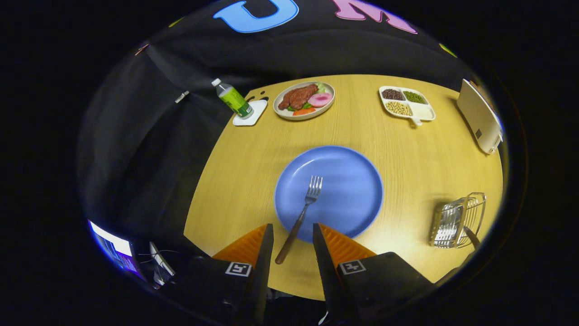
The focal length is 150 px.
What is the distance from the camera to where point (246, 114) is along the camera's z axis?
0.494 metres

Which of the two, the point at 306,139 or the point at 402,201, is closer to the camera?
the point at 402,201

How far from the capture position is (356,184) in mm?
254

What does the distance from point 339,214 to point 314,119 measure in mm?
292

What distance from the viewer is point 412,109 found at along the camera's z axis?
259mm

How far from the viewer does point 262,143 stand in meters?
0.421

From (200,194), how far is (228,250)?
0.443 meters

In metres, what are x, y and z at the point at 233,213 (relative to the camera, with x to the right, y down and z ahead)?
(-0.154, 0.130, 0.342)

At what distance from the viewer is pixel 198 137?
2.523 feet

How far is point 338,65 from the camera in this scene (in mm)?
446

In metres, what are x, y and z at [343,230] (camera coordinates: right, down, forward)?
(0.085, 0.120, 0.225)

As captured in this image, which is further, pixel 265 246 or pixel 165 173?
pixel 165 173

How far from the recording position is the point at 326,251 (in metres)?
0.093

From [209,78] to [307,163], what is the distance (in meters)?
0.769

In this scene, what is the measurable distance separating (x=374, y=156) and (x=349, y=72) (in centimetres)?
47.8

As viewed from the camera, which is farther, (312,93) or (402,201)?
(312,93)

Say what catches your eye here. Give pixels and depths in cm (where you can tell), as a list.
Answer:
- wire cutlery holder [456, 221]
- blue plate [348, 180]: 26.5 cm
- fork [300, 217]: 25.8 cm
- screen [115, 251]
- white appliance [480, 116]
- green bottle [233, 98]: 41.3 cm

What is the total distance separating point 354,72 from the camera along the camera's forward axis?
17.84 inches
